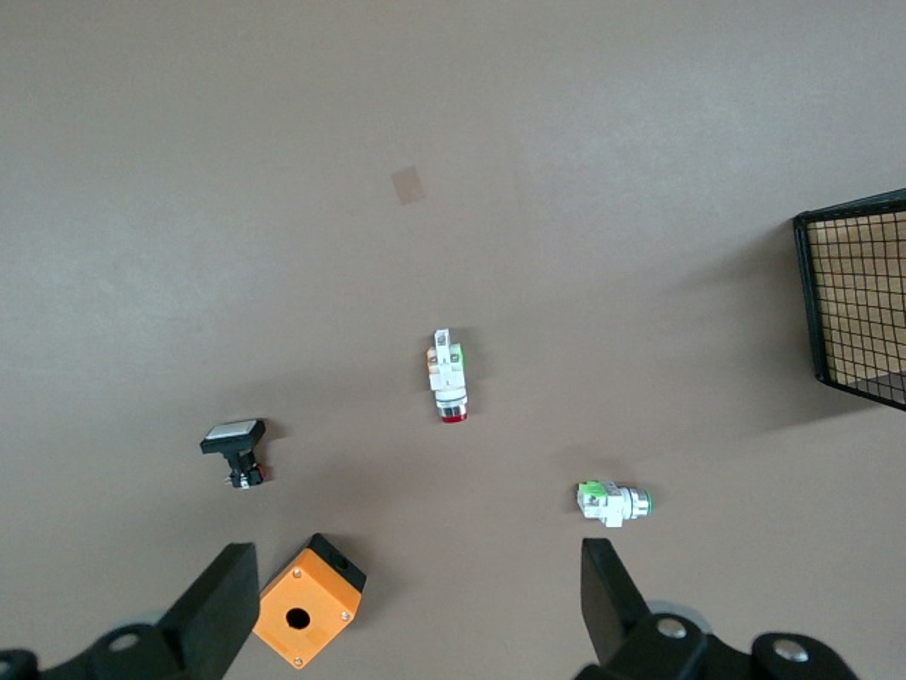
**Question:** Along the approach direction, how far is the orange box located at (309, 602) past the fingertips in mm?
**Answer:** About 305 mm

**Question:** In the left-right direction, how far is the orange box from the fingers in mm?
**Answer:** 122 mm to the left

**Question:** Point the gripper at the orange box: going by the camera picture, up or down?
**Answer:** Down

